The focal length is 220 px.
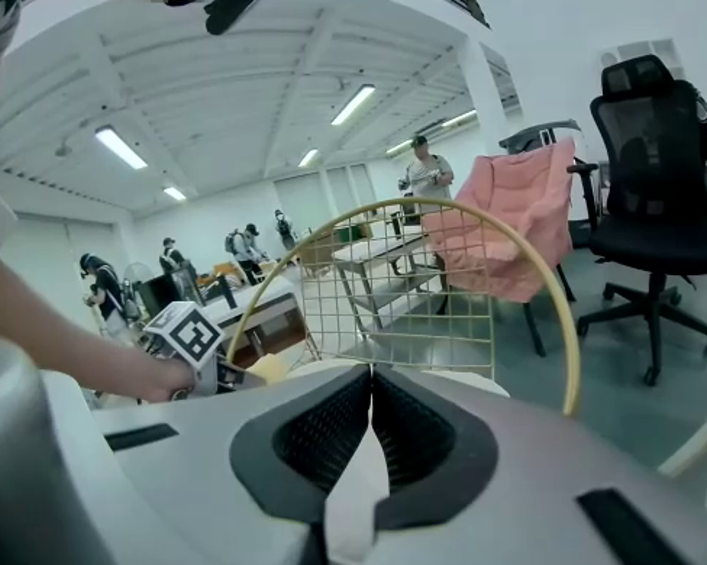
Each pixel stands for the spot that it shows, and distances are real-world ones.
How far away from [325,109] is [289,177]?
81.94 inches

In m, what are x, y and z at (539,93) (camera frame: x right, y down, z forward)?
(2.331, -2.338, 1.556)

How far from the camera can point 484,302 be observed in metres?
1.232

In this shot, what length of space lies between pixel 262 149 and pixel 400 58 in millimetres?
3263

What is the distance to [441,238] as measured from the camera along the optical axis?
1015 mm

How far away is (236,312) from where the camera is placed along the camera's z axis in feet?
3.215

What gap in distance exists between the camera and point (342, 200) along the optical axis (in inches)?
201.15

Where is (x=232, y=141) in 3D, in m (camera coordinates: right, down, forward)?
(-2.217, -2.426, 3.174)

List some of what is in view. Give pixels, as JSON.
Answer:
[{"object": "black office chair", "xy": [664, 199]}]

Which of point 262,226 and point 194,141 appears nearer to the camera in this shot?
point 194,141

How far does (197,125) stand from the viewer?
229.1 cm

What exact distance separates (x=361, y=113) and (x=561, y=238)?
4448 millimetres

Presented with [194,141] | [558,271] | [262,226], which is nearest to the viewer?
[558,271]

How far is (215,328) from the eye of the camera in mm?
278

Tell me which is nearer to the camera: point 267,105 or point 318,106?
point 267,105

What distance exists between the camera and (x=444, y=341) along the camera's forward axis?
1054 mm

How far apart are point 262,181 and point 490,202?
517.7 centimetres

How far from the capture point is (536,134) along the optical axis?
1.153m
